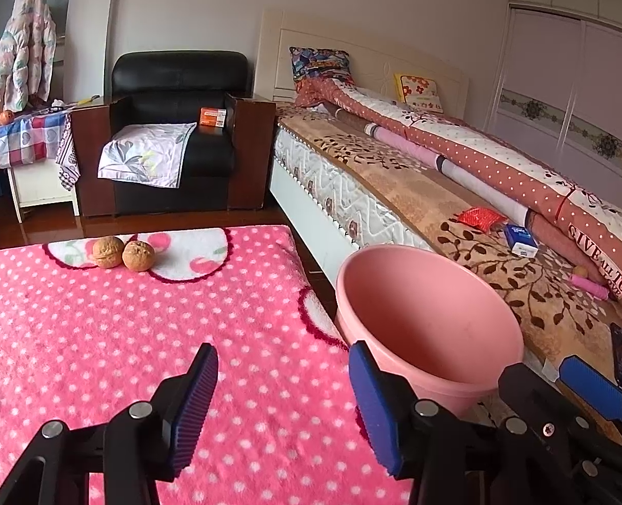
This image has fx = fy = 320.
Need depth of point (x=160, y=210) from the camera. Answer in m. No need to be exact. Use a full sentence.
Looking through the camera, point (x=160, y=210) is about 1.3 m away.
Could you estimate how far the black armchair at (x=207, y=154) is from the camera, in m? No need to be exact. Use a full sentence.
Measured from the camera, the black armchair at (x=207, y=154) is 1.3 m away.
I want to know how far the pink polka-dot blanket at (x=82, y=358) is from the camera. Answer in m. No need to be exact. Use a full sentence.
The pink polka-dot blanket at (x=82, y=358) has a depth from the camera of 0.2 m.
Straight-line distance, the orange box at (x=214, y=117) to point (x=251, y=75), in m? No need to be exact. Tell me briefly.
Straight-line distance, the orange box at (x=214, y=117) to point (x=251, y=75): 0.5 m.
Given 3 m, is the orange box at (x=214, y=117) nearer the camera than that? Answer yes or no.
yes
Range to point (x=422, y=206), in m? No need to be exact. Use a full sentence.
Point (x=422, y=206) lies at roughly 0.6 m from the camera.
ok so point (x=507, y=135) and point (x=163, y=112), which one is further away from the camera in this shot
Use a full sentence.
Checking point (x=507, y=135) against point (x=163, y=112), the farther from the camera turns out to be point (x=507, y=135).
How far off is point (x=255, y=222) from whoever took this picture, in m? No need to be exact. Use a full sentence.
Point (x=255, y=222) appears at a camera distance of 1.4 m.
